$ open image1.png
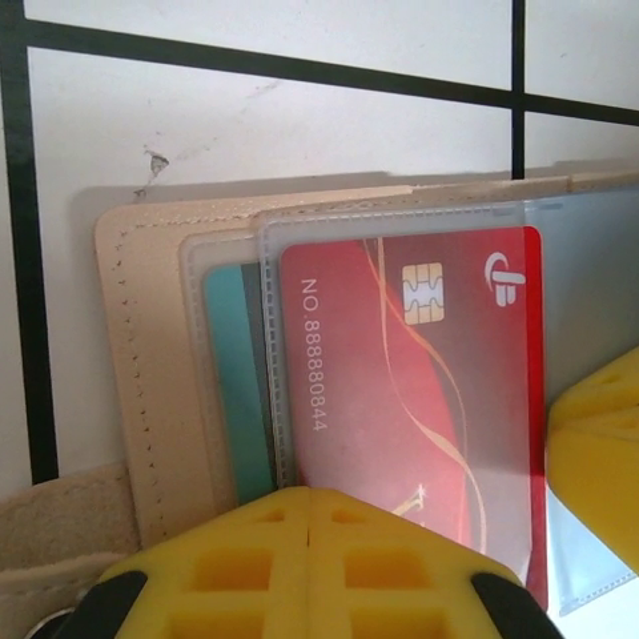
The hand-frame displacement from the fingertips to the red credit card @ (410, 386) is 0.7 inches to the right, 0.7 inches up and 0.6 inches forward.
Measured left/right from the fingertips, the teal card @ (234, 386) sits 0.5 inches to the left.
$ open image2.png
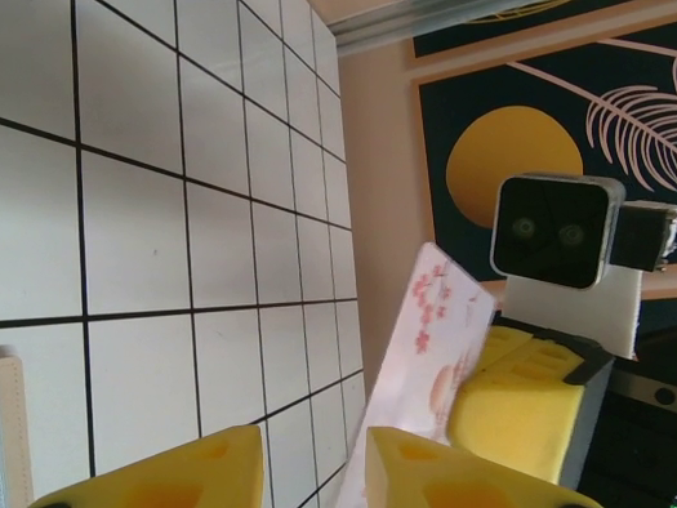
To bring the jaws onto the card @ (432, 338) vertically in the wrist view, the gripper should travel 0.2 inches up.
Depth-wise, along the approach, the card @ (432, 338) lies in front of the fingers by 1.1 inches.
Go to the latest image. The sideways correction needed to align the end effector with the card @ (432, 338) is 1.1 inches to the right.
